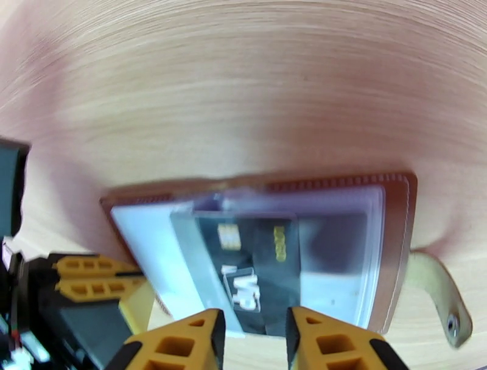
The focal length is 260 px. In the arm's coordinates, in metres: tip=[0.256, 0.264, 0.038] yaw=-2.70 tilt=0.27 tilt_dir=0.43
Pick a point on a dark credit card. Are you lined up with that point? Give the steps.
Dark credit card: at (255, 261)
Where the gripper would land: (269, 279)
Gap right in the picture ≈ -0.007 m
Gap up in the picture ≈ 0.009 m
Picture right, in the arm's axes = (cos(yaw), sin(yaw)) = (cos(-2.70), sin(-2.70)) = (-0.904, -0.427)
Picture up, in the arm's axes = (-sin(yaw), cos(yaw)) = (0.427, -0.904)
Move = gap right × picture right + gap up × picture up = -0.007 × (-0.904, -0.427) + 0.009 × (0.427, -0.904) = (0.010, -0.005) m
Goal = tip + move = (0.256, 0.264) + (0.010, -0.005) = (0.266, 0.259) m
Distance to move = √(0.010² + (-0.005)²) = 0.011 m
Lined up (within 0.02 m)? 0.011 < 0.02, so yes
